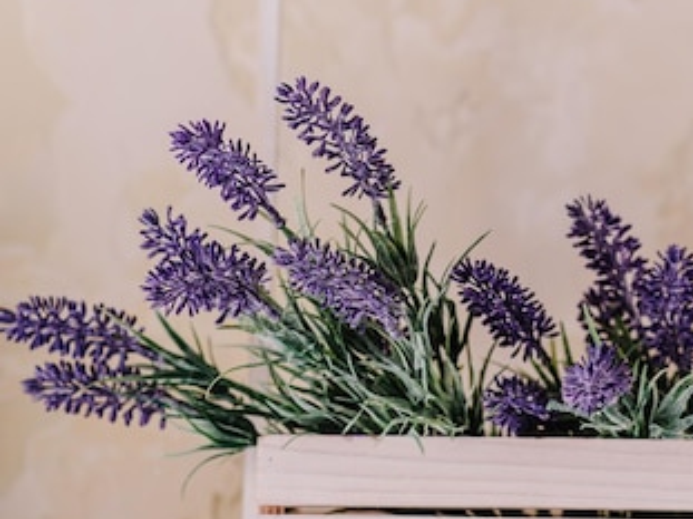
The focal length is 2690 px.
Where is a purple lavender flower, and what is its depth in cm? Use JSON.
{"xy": [96, 390], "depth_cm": 119.0}
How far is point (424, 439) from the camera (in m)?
1.160
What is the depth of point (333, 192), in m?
1.413
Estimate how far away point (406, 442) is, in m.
1.163
